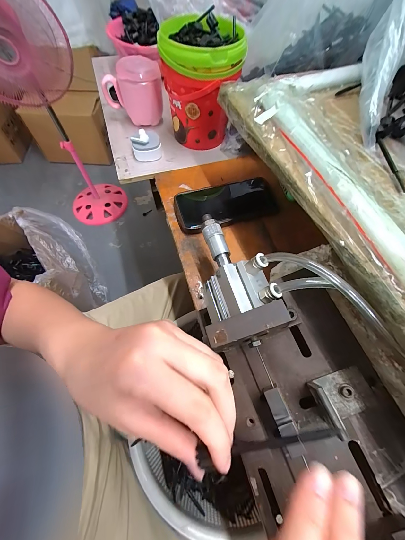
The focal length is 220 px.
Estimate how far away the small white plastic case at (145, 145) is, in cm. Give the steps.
Edge pixels: (143, 128), (143, 162)
True size ≈ 6.3 cm
Size in the image = 162 - 128 = 34 px
Distance = focal length × true size / size in the image = 220 × 6.3 / 34 = 40.8 cm
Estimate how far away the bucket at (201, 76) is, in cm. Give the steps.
Edge pixels: (186, 14), (214, 148)
True size ≈ 24.1 cm
Size in the image = √((214 - 186)² + (148 - 14)²) = 137 px
Distance = focal length × true size / size in the image = 220 × 24.1 / 137 = 38.7 cm
